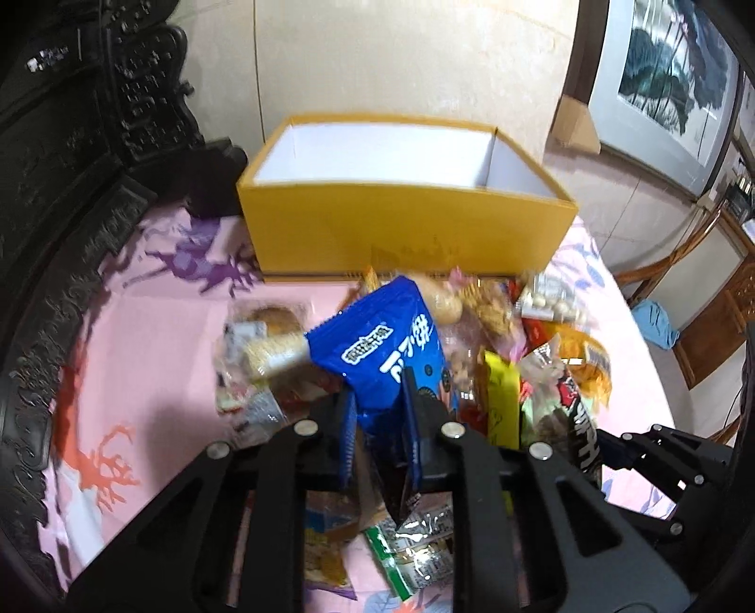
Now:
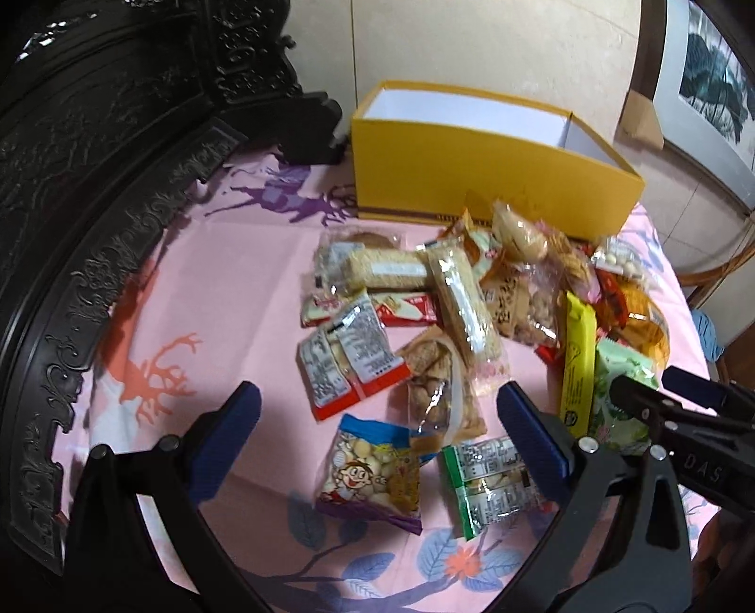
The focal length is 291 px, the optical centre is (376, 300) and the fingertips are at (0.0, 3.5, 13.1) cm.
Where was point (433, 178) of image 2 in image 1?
[332, 238]
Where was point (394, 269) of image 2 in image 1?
[293, 358]
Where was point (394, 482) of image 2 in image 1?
[323, 561]
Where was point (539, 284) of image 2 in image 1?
[455, 345]
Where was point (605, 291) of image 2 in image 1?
[531, 342]
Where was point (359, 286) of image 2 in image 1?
[260, 379]
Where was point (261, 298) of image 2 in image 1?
[179, 384]
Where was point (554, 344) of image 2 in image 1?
[475, 407]
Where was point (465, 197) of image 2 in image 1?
[371, 252]
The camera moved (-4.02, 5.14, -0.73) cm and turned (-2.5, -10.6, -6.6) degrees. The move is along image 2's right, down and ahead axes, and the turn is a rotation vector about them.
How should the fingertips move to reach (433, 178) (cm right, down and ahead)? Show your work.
In image 1: (332, 238)
Lens distortion: too large to triangulate
Depth by eye ~ 26.2 cm
Right of the camera ~ 5.5 cm
Down from the camera ~ -12.0 cm
Offset = (right, down, depth) - fingertips = (5.5, -12.0, 26.2) - (0.0, 3.5, 13.1) = (5.5, -15.5, 13.1) cm
Would the fingertips close on that exact spot? no
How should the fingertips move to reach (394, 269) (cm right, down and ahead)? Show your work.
In image 1: (293, 358)
Lens distortion: small
With the camera's turn undone = (293, 358) rotated by (2.5, 10.6, 6.6) degrees = (344, 337)
Shift in y = 337 - 269 = 68 px
Pixels from centre = 337 - 300 = 37 px
Depth = (focal length * move down - pixels from centre * move ahead) / shift = (291 * 5.14 - 37 * (-0.73)) / 68 = (1495.74 - (-27.01)) / 68 = 1522.75 / 68 = 22.4 cm
Right of the camera = (x - centre x) * depth / focal length = (394 - 376) * 22.4 / 291 = 1.4 cm
Down from the camera = (y - centre y) * depth / focal length = (269 - 300) * 22.4 / 291 = -2.4 cm
Offset = (right, down, depth) - fingertips = (1.4, -2.4, 22.4) - (0.0, 3.5, 13.1) = (1.4, -5.9, 9.3) cm
Would the fingertips close on that exact spot? no
